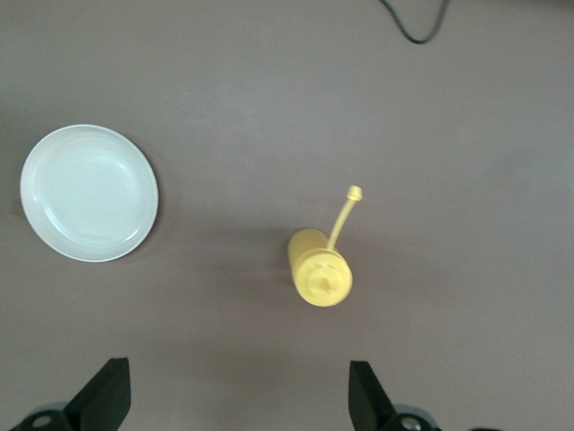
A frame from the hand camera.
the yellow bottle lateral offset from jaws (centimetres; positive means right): 7.2
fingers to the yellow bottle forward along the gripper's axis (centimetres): 24.3
